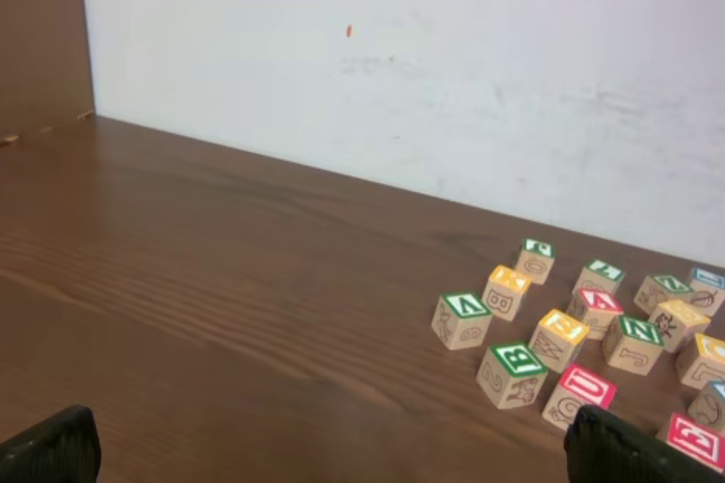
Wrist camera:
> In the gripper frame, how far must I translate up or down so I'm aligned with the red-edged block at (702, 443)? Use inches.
6.0 inches down
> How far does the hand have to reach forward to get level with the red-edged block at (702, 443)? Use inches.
Approximately 5.6 inches
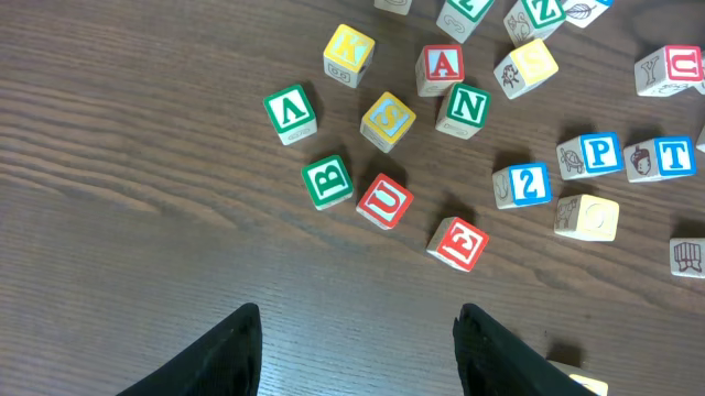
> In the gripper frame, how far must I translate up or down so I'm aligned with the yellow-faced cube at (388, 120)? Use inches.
0.3 inches up
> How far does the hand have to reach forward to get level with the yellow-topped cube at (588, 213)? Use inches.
Approximately 6.3 inches
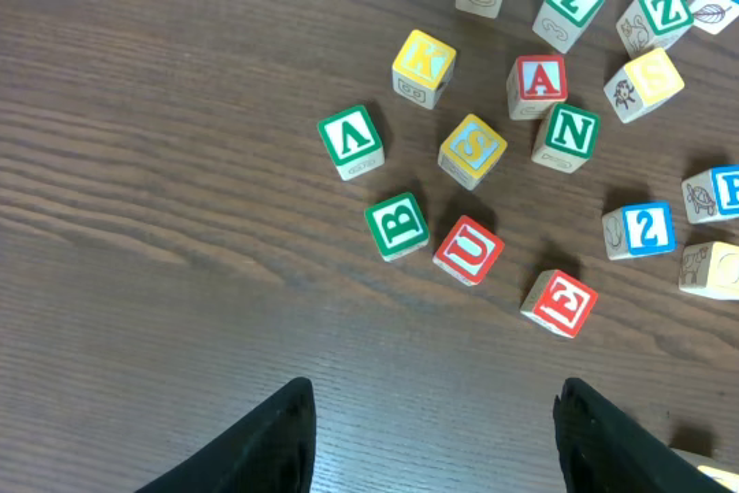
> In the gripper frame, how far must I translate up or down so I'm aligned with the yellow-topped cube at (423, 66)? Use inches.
2.1 inches up
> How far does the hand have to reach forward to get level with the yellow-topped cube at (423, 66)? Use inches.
Approximately 8.5 inches
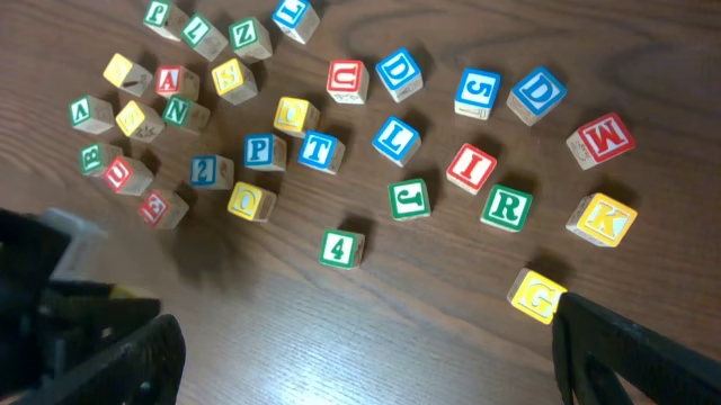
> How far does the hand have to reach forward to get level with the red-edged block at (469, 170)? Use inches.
Approximately 8.1 inches
